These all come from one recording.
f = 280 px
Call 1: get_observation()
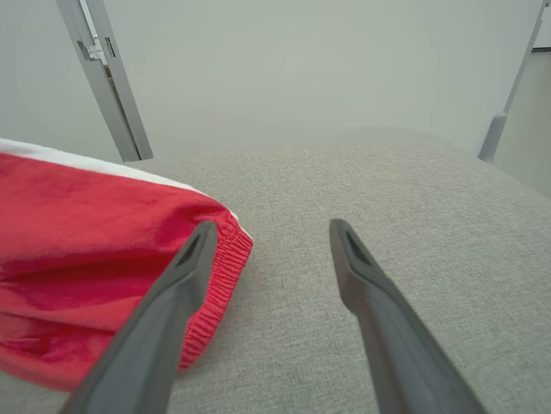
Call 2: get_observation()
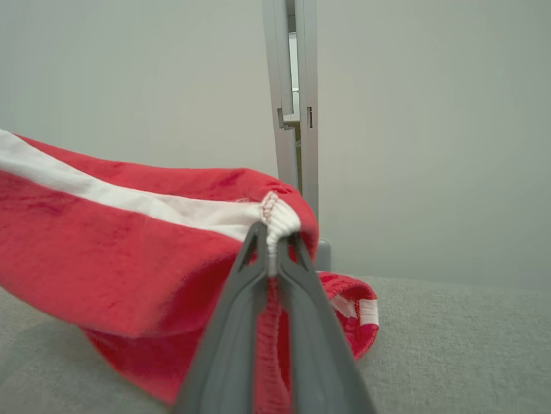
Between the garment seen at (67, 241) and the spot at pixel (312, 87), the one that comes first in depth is the garment seen at (67, 241).
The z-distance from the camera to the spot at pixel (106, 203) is 153 mm.
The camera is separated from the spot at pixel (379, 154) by 491 mm.
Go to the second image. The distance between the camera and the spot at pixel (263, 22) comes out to 452 mm.
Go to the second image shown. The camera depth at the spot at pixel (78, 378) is 196 mm.
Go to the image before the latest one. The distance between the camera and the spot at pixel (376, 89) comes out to 698 mm.
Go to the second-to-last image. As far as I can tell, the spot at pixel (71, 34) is 514 mm from the camera.
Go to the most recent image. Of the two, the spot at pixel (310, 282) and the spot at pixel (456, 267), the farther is the spot at pixel (456, 267).
